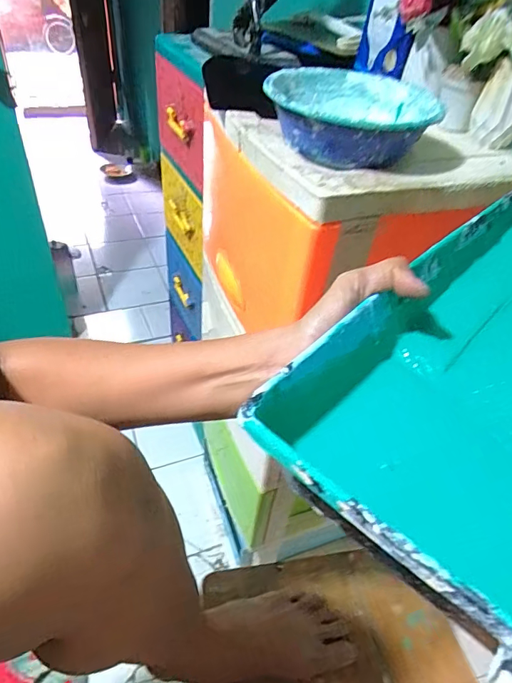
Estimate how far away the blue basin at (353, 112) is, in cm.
52.9
